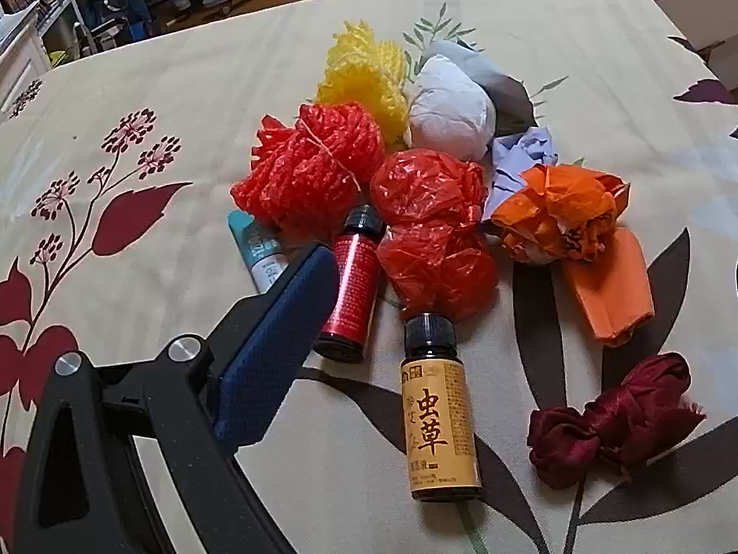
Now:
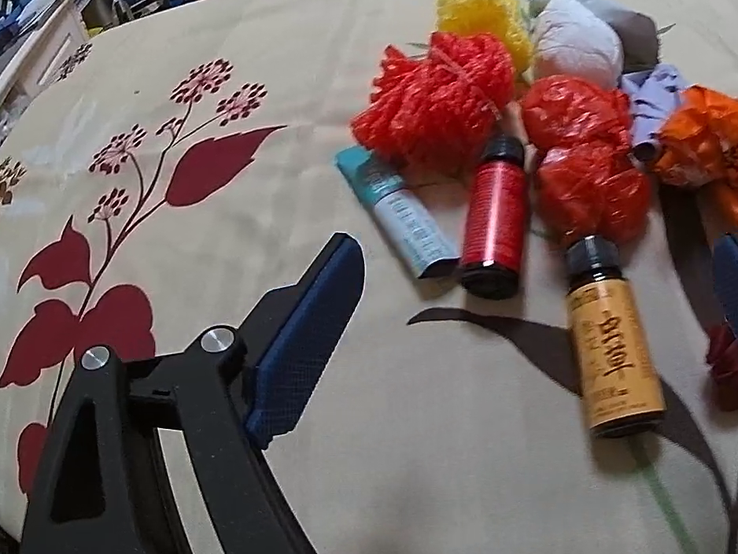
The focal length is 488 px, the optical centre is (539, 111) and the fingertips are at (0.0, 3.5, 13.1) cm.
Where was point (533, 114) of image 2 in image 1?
[380, 191]
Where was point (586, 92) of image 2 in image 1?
[433, 168]
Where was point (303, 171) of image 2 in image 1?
[202, 228]
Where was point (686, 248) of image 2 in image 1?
[533, 323]
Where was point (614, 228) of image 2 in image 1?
[451, 306]
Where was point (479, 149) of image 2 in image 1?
[341, 219]
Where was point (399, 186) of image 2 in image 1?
[274, 251]
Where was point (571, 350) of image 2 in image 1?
[408, 416]
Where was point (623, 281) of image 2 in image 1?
[451, 360]
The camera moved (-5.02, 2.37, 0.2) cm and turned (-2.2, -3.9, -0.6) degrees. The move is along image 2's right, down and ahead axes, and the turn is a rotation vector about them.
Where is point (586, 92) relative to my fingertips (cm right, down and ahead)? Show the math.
Match in image 1: (433, 168)
Lens distortion: small
With the camera's turn undone = (433, 168) rotated by (2.2, 3.9, 0.6) degrees = (467, 148)
Parallax in x = 467 − 586 = -119 px
Pixels from centre = 467 − 539 = -72 px
Depth = (focal length × move right − pixels from centre × move ahead) ÷ parallax = (488 × (-5.02) − (-72) × 0.2) ÷ (-119) = (-2449.76 − (-14.4)) ÷ (-119) = -2435.36 ÷ (-119) = 20.5 cm
Right of the camera = (x − centre x) × depth ÷ focal length = (586 − 539) × 20.5 ÷ 488 = 2.0 cm
Down from the camera = (y − centre y) × depth ÷ focal length = (92 − 111) × 20.5 ÷ 488 = -0.8 cm
From the fingertips = (right, down, depth) − fingertips = (2.0, -0.8, 20.5) − (0.0, 3.5, 13.1) = (2.0, -4.3, 7.4) cm
Is that point where the fingertips would close? no
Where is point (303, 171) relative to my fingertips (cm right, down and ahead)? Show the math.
Match in image 1: (202, 228)
Lens distortion: too large to triangulate
Estimated depth ≈ 22.9 cm
Right of the camera ≈ -12.2 cm
Down from the camera ≈ 3.1 cm
From the fingertips = (right, down, depth) − fingertips = (-12.2, 3.1, 22.9) − (0.0, 3.5, 13.1) = (-12.2, -0.4, 9.8) cm
Is that point where the fingertips would close? no
